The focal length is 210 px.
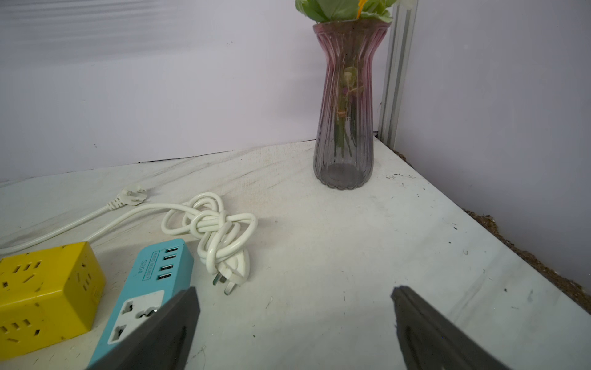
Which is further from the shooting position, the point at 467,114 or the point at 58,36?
the point at 58,36

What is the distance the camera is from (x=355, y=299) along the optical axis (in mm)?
201

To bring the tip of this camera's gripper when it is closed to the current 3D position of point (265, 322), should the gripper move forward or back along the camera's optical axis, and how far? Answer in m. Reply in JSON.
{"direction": "forward", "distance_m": 0.095}

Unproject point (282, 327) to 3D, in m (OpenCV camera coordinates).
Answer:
(-0.009, 0.123, 0.186)

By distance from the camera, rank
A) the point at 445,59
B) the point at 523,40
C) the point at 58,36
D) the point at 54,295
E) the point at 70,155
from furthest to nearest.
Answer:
the point at 70,155 > the point at 58,36 > the point at 445,59 > the point at 523,40 > the point at 54,295

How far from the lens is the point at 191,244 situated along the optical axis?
0.27 meters

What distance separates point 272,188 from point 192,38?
306 millimetres

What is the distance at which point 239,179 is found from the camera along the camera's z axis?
401 mm

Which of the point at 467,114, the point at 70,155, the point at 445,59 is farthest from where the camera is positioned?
the point at 70,155

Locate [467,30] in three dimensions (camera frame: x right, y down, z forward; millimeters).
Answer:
(246, -196, 288)

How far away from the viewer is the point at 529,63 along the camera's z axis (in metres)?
0.22

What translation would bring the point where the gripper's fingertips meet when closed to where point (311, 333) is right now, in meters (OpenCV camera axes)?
(0.016, 0.073, 0.085)

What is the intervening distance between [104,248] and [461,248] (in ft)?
1.47

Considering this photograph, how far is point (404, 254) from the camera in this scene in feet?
0.78

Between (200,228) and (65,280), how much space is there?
118 mm

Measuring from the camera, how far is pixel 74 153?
45.9 centimetres

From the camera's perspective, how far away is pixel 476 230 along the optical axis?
0.26 meters

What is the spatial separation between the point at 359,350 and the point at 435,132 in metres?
0.36

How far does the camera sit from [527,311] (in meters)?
0.18

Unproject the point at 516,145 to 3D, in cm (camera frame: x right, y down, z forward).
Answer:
(26.5, -3.9, 24.3)

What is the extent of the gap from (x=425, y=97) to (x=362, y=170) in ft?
0.64

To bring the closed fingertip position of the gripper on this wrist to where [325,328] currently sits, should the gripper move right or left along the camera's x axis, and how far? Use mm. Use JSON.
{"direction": "right", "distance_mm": 29}

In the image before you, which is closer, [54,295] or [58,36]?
[54,295]

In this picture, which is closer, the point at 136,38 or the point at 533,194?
the point at 533,194

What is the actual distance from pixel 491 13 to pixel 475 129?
0.13m

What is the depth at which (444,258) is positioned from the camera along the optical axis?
229 mm

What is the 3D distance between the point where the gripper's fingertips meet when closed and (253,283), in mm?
143
